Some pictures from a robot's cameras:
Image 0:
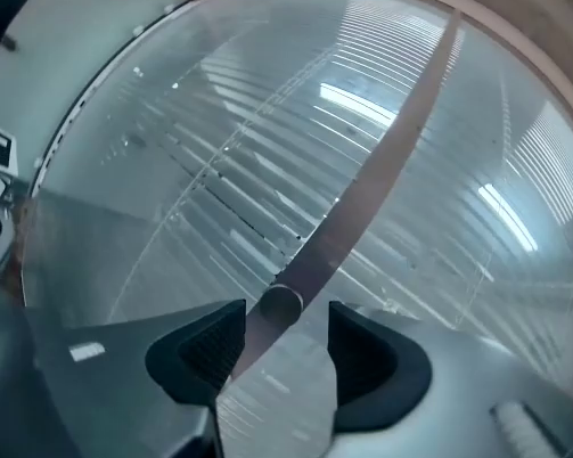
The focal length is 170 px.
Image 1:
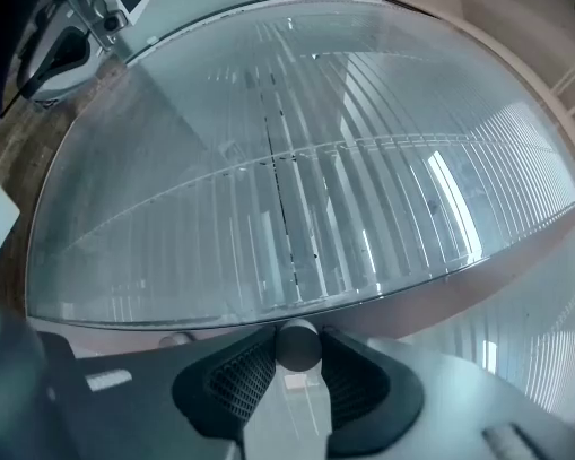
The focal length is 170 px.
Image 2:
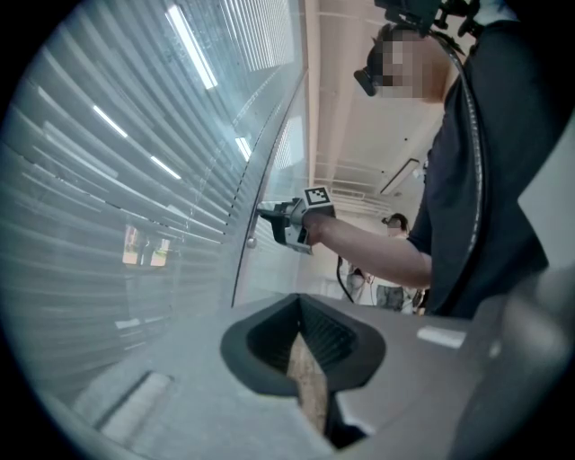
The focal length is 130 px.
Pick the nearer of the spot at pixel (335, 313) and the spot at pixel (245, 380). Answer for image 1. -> the spot at pixel (245, 380)
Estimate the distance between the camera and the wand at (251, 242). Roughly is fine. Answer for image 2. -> 34 centimetres
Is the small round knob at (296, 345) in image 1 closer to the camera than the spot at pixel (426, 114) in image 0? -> yep
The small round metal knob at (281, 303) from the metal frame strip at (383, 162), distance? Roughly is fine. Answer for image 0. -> 14 centimetres
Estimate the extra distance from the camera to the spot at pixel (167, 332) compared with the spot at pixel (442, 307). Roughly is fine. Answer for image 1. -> 2 centimetres
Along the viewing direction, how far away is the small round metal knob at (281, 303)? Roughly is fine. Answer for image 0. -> 12 centimetres
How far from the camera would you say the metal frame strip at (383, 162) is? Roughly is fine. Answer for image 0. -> 13 centimetres
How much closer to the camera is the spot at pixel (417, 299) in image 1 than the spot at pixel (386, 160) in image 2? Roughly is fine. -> 248 centimetres
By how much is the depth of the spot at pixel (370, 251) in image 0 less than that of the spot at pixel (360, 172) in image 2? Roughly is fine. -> 305 centimetres
